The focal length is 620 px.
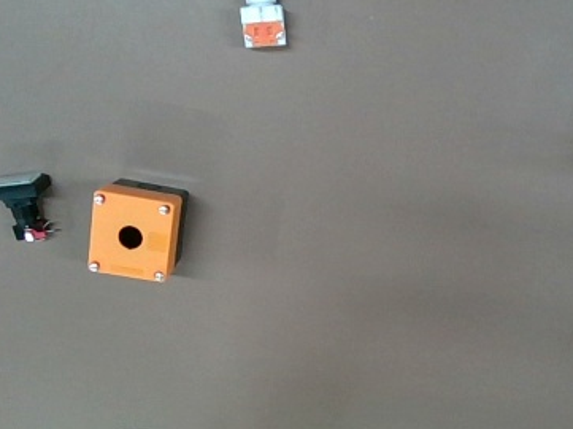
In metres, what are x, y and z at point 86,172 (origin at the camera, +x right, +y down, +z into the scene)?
(-0.194, -0.041, 0.637)

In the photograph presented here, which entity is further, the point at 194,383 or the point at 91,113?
the point at 194,383

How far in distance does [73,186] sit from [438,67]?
37.8 centimetres

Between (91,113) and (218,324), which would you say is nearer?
(91,113)

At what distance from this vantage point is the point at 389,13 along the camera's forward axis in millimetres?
582

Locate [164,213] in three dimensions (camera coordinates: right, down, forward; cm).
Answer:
(-10.8, 0.0, 57.5)

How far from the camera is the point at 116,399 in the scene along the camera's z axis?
2.275ft

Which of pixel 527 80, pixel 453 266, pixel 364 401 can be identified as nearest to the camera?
pixel 527 80

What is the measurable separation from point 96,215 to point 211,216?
0.367 feet

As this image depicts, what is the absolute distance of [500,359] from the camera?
65.5 cm

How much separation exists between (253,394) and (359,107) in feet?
1.089

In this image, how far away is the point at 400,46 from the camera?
588 mm

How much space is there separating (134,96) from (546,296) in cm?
47.1

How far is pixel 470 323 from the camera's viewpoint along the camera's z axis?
64.8cm

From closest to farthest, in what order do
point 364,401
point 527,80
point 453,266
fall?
1. point 527,80
2. point 453,266
3. point 364,401

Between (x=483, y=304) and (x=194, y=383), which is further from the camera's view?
(x=194, y=383)

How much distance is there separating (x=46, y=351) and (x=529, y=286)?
51.9cm

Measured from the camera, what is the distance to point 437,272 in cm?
63.7

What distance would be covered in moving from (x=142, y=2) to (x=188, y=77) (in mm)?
77

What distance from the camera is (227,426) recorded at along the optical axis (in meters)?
0.693

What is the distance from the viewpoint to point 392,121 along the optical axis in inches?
23.82

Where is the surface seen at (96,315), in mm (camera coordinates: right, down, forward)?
(-197, 106, 671)

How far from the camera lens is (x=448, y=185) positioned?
24.23 inches
